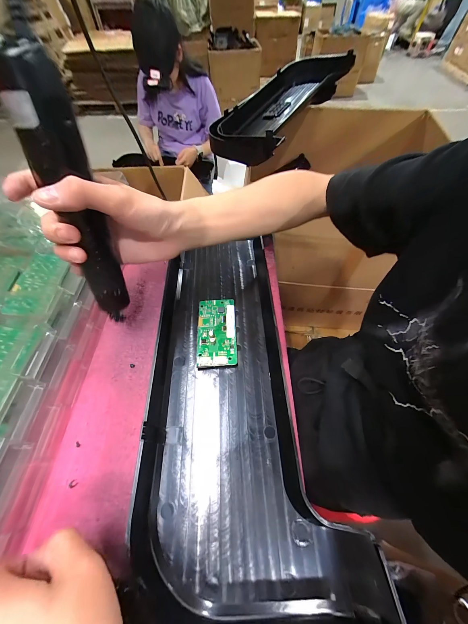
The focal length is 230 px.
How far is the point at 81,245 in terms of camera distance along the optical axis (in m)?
0.203

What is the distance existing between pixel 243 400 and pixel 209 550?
0.402 ft

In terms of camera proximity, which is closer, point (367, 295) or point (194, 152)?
point (367, 295)

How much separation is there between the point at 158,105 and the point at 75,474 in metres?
1.567

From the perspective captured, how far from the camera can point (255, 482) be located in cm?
21.7

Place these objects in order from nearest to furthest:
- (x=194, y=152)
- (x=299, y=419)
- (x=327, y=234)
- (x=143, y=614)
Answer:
(x=143, y=614) → (x=299, y=419) → (x=327, y=234) → (x=194, y=152)

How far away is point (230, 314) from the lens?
30.7 cm

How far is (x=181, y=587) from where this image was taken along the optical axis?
178 mm

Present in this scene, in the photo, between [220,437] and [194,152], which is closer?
[220,437]

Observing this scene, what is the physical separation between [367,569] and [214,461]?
5.41 inches

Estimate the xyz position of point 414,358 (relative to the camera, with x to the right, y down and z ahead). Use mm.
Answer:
(229, 59, 292)

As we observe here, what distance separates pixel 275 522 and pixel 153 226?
285 millimetres

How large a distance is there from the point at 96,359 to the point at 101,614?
224mm

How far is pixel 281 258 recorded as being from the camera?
614 millimetres

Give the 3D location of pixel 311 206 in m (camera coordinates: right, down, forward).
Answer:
(0.106, -0.144, 0.314)

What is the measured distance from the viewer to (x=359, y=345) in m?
0.477

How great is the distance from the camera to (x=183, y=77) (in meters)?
1.073

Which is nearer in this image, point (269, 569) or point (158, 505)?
point (269, 569)

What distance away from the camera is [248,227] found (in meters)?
0.285

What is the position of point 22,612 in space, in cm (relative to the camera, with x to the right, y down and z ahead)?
(-10.3, 14.6, 11.2)

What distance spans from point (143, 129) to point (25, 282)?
4.709 feet

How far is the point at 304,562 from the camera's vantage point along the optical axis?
0.185 metres

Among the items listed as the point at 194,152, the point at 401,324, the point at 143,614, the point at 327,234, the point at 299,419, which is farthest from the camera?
the point at 194,152
